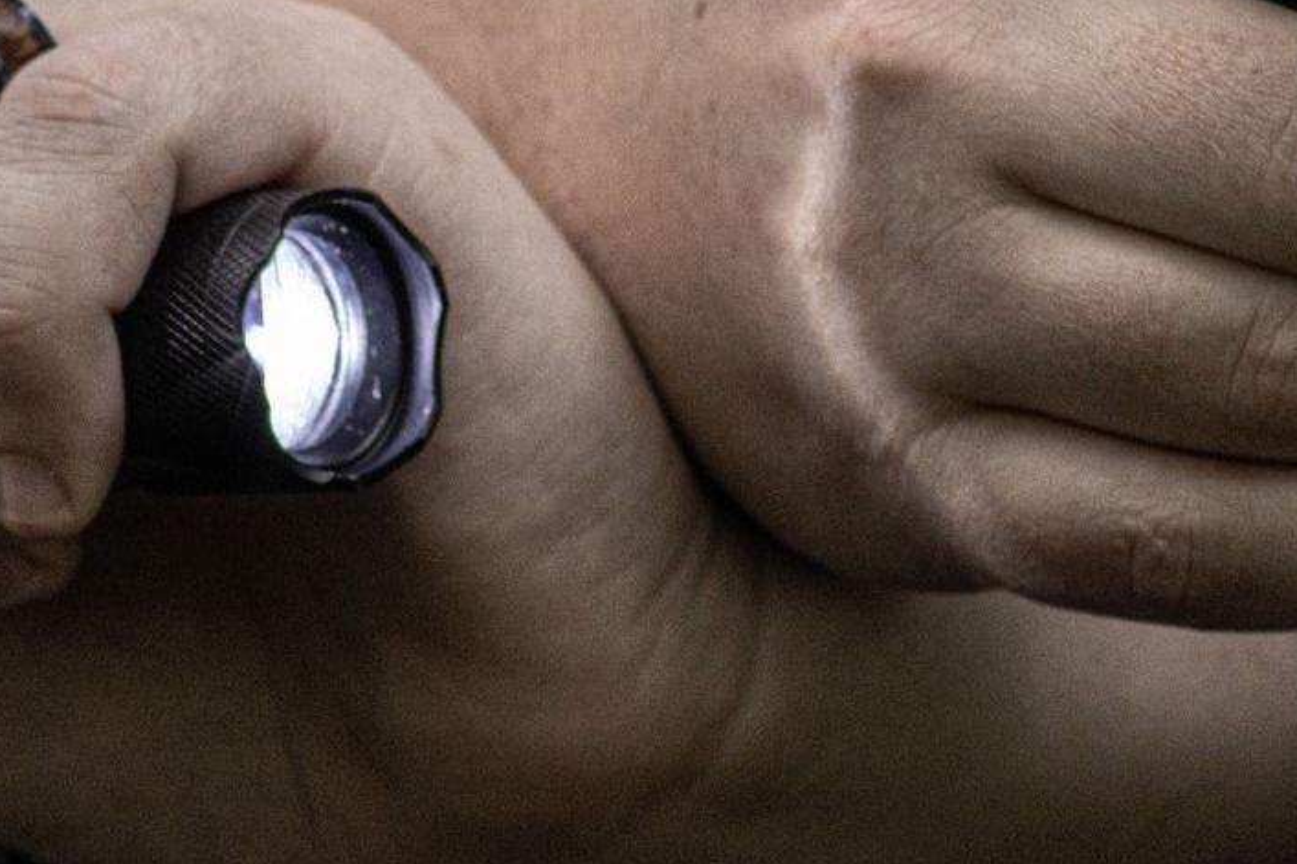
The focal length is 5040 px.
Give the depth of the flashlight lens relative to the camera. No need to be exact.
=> 24 inches
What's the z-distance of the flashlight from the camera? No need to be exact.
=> 23 inches
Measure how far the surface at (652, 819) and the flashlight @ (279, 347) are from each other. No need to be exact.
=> 4 inches
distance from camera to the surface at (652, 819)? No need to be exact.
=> 25 inches
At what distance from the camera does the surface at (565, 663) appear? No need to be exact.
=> 24 inches
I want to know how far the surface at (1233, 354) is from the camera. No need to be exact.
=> 23 inches
